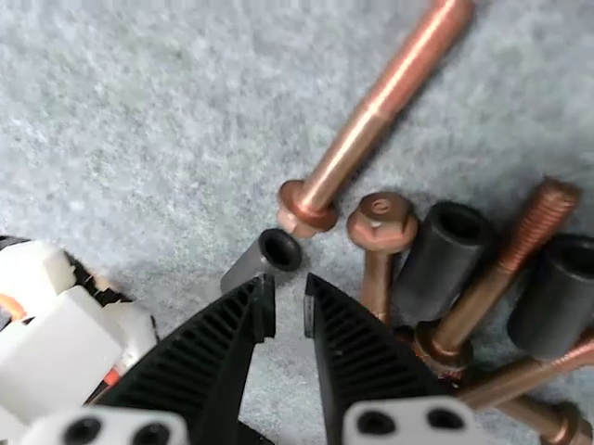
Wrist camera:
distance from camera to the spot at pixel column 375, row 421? about 7.4 cm
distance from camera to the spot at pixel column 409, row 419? about 7.2 cm
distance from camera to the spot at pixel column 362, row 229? about 12.1 cm
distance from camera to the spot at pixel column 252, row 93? about 11.5 cm
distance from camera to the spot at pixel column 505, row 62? about 9.3 cm
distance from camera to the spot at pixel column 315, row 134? about 11.8 cm
